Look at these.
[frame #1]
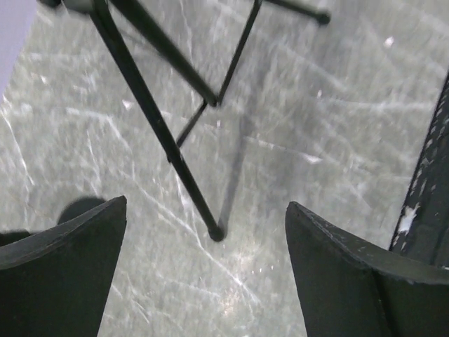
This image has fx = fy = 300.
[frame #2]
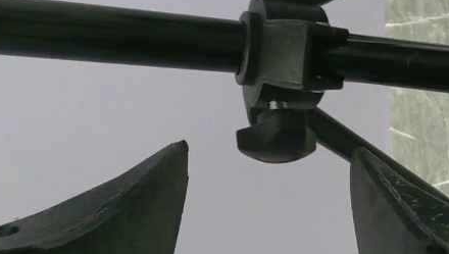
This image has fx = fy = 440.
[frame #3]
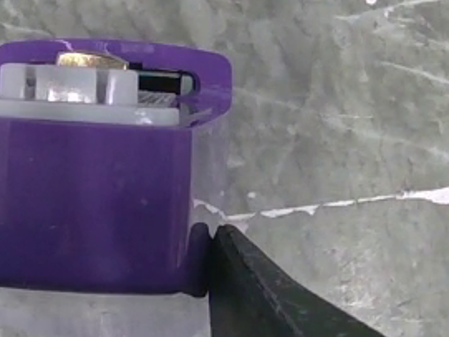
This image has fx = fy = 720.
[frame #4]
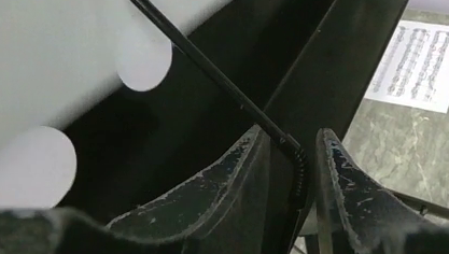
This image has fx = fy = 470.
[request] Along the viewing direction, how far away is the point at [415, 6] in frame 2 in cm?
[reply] 53 cm
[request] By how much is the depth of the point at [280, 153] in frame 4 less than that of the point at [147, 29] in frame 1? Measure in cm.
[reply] 10 cm
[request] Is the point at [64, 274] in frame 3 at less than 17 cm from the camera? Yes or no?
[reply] Yes
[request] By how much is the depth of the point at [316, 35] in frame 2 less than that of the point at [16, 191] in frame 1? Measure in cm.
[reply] 40 cm
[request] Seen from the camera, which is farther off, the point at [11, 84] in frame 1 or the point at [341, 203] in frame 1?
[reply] The point at [11, 84] in frame 1
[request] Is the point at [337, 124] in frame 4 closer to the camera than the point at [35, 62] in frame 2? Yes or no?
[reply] Yes
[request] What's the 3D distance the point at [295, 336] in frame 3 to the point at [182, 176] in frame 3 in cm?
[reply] 3 cm
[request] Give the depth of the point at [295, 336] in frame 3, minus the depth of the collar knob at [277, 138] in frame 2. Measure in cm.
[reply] -5 cm
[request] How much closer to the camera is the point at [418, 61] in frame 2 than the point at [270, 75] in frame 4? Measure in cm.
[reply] 6 cm
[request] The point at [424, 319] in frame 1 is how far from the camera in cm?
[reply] 6 cm
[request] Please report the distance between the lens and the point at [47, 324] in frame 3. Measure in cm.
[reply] 29 cm
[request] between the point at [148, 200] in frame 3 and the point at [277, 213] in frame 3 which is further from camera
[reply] The point at [277, 213] in frame 3
